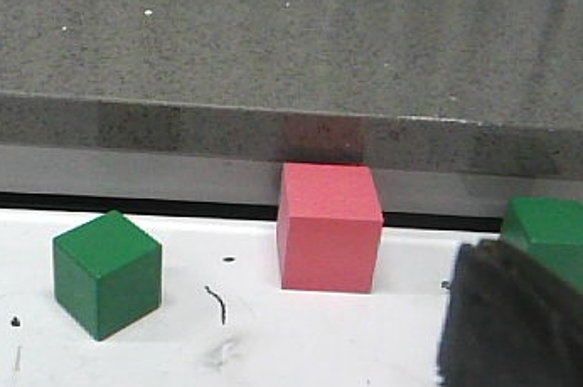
In the camera's frame, what displacement brings the pink cube at (329, 229) to where the green cube at (108, 263) is? Give left/right, up/down and forward/back. Measure in mm. left 135mm, down 14mm, back 36mm
Do you think the pink cube at (329, 229) is narrow enough for the gripper fingers if they open to 30mm? Return a boolean. false
Is the green cube at (108, 263) too wide for fingers limited to a 100mm opening? Return a boolean. false
